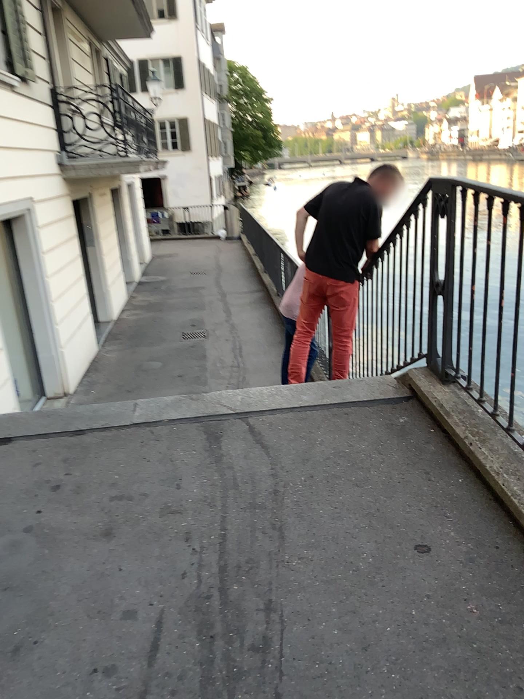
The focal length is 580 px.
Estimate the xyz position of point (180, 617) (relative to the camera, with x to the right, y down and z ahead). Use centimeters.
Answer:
(-26, 85, 182)

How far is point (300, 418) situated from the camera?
9.84 feet

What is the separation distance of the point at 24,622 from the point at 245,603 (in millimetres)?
703

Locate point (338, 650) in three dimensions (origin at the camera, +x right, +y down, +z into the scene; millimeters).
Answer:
(219, 877, 1678)

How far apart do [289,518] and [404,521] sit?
0.43 meters

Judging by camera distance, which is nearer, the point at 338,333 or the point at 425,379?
the point at 425,379

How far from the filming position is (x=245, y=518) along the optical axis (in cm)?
225

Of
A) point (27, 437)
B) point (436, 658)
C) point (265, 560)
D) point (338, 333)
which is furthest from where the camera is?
point (338, 333)

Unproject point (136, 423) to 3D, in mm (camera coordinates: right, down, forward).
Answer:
(-667, 399, 3049)

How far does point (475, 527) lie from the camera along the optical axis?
2.14 meters

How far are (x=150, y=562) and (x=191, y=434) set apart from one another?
918 mm

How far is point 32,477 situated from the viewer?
262cm

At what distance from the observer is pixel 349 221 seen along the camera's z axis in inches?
152

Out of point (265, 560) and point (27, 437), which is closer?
point (265, 560)

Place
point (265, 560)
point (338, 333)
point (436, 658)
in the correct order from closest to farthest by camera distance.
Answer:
point (436, 658)
point (265, 560)
point (338, 333)

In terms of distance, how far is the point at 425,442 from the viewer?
269cm

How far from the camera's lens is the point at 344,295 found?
4.05 meters

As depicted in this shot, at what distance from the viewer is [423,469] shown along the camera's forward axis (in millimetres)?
2490

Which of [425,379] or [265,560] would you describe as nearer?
[265,560]

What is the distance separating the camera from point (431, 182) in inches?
107

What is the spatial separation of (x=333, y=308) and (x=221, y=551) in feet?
7.72

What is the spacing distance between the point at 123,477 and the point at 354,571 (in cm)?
113

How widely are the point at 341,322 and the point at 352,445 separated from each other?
1555mm
